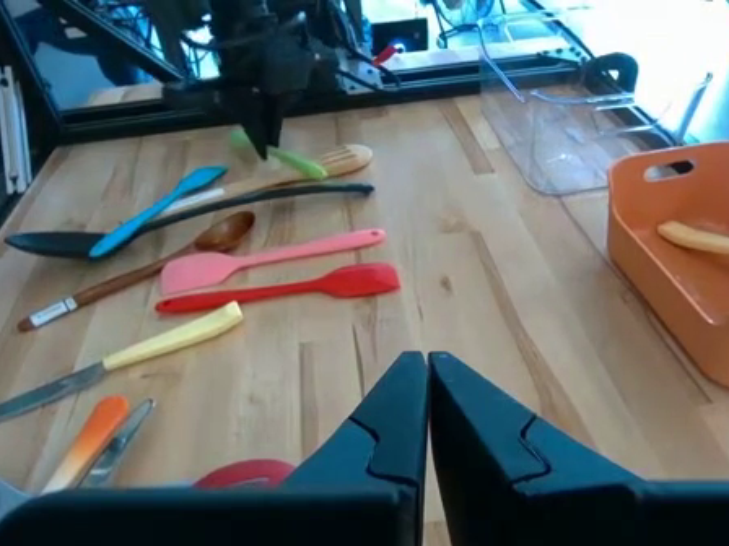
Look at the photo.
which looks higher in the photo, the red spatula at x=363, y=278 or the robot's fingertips the red spatula at x=363, y=278
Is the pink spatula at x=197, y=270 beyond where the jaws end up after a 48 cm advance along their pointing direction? no
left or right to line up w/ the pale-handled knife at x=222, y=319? left
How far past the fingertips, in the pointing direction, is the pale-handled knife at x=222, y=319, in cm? 29.5
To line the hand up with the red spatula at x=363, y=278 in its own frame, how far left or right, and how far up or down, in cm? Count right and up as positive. [-3.0, -9.7]
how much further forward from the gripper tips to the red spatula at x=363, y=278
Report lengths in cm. 33.9
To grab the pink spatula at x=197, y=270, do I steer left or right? left
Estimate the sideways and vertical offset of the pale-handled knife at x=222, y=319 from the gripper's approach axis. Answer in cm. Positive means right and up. [-14.2, -11.6]
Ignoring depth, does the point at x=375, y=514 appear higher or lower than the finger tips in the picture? lower
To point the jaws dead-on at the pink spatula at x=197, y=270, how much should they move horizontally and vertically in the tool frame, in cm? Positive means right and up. [-18.1, -9.7]
